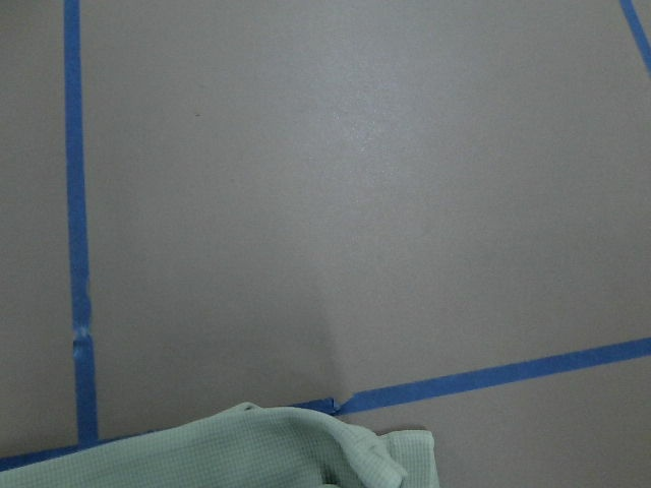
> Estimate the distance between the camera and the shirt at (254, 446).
Approx. 23.8 cm
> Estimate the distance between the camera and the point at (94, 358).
Approx. 24.8 cm
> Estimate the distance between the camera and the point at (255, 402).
Approx. 24.8 cm
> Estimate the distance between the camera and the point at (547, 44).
Approx. 33.8 cm
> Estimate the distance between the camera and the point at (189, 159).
Approx. 28.6 cm
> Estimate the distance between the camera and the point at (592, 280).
Approx. 28.7 cm
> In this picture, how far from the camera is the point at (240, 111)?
Approx. 29.9 cm
